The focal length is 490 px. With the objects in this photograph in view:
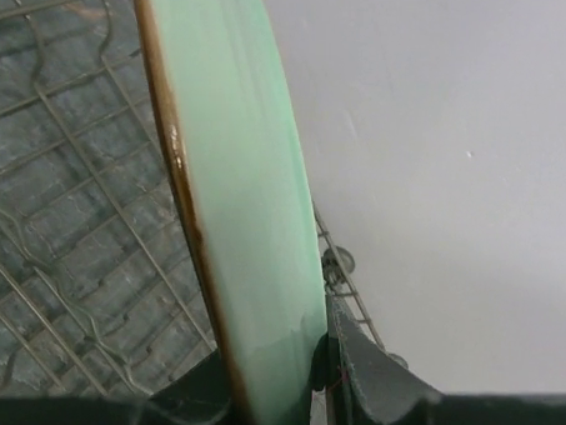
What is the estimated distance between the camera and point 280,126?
85 mm

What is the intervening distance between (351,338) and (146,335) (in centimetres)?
27.1

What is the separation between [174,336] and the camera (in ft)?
1.20

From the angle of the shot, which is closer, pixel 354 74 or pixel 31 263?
pixel 31 263

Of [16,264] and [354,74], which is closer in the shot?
[16,264]

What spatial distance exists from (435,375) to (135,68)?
0.42 m

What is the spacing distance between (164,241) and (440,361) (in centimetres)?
31.8

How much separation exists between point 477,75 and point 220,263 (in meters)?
0.34

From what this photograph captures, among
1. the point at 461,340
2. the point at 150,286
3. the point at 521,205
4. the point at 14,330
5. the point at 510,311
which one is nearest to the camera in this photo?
the point at 14,330

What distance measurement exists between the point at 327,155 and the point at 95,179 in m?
0.20

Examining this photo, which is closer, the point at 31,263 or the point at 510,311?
the point at 31,263

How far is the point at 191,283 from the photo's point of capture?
390 mm

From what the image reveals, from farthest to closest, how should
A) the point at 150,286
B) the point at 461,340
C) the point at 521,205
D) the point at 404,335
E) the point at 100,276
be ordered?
the point at 404,335, the point at 461,340, the point at 521,205, the point at 150,286, the point at 100,276

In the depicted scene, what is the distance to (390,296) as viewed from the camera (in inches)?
19.29

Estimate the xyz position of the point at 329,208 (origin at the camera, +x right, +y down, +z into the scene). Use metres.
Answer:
(0.045, -0.004, 0.470)

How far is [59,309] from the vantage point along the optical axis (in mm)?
301

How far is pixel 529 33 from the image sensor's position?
327 millimetres

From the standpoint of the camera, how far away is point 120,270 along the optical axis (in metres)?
0.34

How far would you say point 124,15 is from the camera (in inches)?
15.22

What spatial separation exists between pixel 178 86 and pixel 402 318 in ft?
1.54

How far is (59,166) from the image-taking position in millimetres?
320

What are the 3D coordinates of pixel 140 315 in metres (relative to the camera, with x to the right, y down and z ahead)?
(-0.101, 0.073, 0.346)

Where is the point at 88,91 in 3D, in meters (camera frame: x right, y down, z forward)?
(-0.134, -0.083, 0.348)
